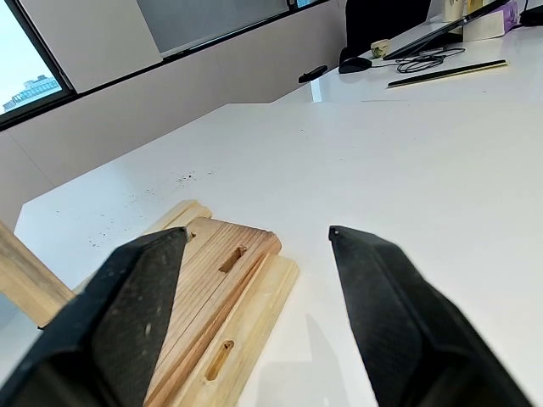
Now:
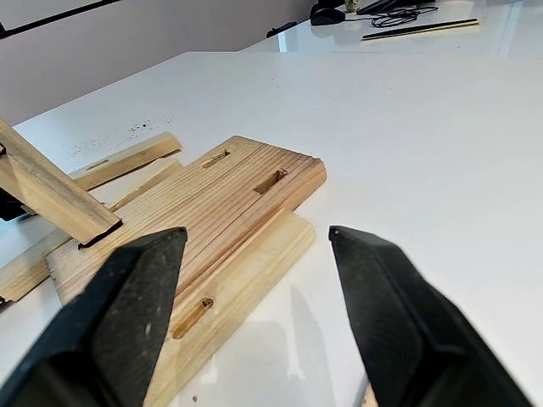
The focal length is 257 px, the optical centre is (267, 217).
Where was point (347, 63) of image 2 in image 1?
[373, 112]
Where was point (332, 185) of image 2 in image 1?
hidden
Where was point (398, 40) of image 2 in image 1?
[424, 86]
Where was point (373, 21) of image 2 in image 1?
[399, 67]
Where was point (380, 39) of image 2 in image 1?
[406, 85]
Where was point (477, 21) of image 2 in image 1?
[505, 62]
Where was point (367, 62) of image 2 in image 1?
[393, 110]
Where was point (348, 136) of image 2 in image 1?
[372, 188]
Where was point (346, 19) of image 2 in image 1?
[372, 65]
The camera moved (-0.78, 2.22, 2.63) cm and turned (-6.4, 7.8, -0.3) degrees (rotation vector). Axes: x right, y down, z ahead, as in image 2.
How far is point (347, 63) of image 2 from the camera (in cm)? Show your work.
Same point in image 1: (373, 112)
Lens distortion: small
Corrected for the turn = (373, 112) rotated by (6.4, -7.8, 0.3) degrees = (339, 83)
Disparity in y = 83 - 63 = 20 px
Pixels from centre = 83 - 217 = -134 px
Depth = (focal length * move down - pixels from centre * move ahead) / disparity = (257 * 2.22 - (-134) * 2.63) / 20 = (570.54 - (-352.42)) / 20 = 922.96 / 20 = 46.1 cm
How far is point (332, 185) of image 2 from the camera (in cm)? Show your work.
Same point in image 1: hidden, so can't triangulate
Estimated depth ≈ 23.9 cm
